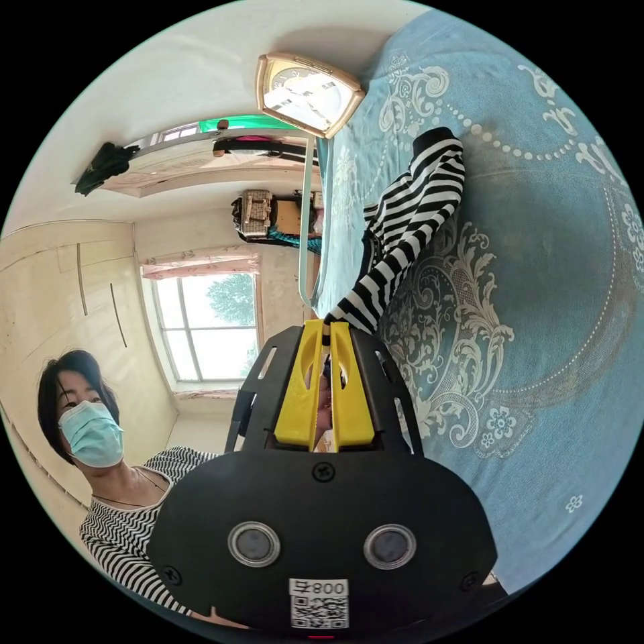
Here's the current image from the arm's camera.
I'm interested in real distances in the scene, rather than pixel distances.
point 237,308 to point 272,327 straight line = 2.7 ft
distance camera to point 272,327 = 12.2 ft
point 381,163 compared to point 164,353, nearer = point 381,163
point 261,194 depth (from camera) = 6.4 ft
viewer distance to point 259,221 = 6.8 ft
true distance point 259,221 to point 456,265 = 8.0 ft
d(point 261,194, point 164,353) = 13.4 ft
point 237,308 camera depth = 11.9 ft
